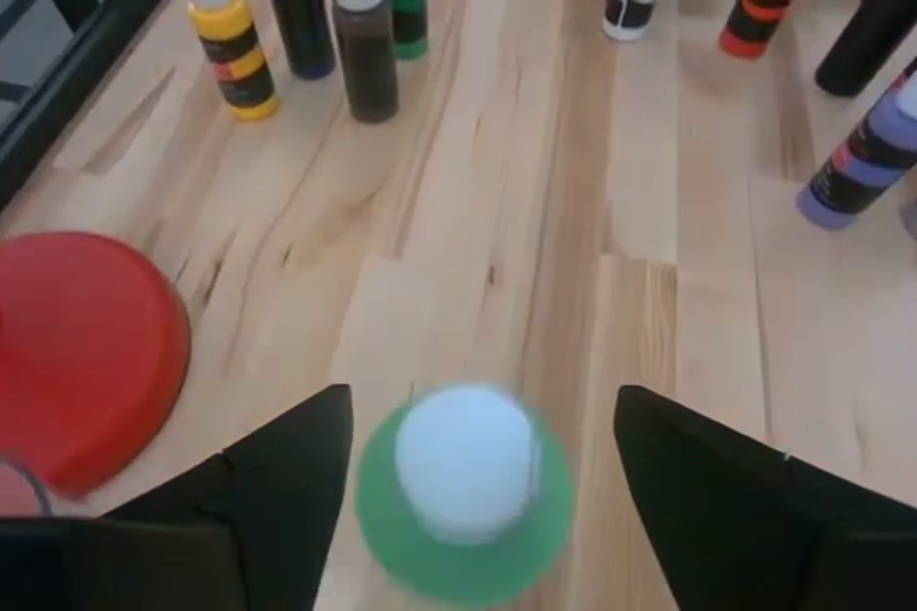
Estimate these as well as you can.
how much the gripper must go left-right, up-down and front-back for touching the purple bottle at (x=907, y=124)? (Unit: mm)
right 212, up 50 and forward 180

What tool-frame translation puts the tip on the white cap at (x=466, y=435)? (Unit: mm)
left 6, down 1 and back 9

